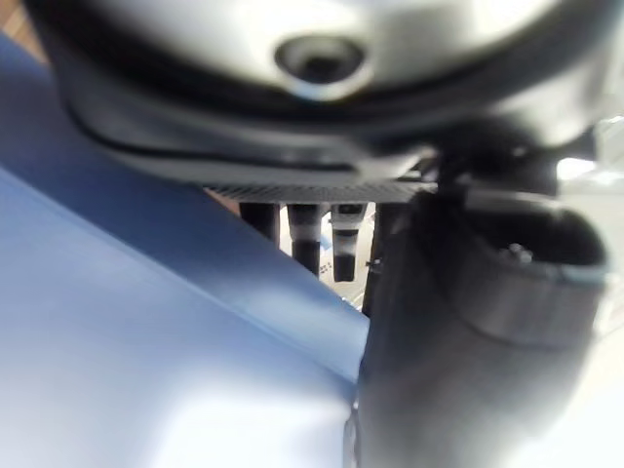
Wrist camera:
Can you tell me whether the point at (355,428) or the point at (157,260) is closer to the camera? Use a full sentence.
=> Between the point at (157,260) and the point at (355,428), the nearer to the camera turns out to be the point at (157,260).
Along the viewing direction, how far away is the point at (370,435)? Use a full sentence.
=> From the lens, the point at (370,435) is about 6.5 centimeters away.
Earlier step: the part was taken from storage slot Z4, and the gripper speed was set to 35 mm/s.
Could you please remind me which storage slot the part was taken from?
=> The part was taken from storage slot Z4.
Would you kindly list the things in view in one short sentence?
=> In view are a smooth blue surface, a black cylinder-like part, a shiny silver and black part, and some dark strips in the background.
Camera distance of the spot at (146,321)? Use a full sentence.
=> From where the picture was taken, the spot at (146,321) is about 6.1 centimeters away.
how far the point at (134,390) from the spot at (146,321)
Use a full sentence.
=> The vector from the point at (134,390) to the spot at (146,321) has a length of 2.5 centimeters.
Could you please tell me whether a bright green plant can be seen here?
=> No, there is no bright green plant in view.
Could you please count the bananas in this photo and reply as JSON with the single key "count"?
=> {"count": 0}
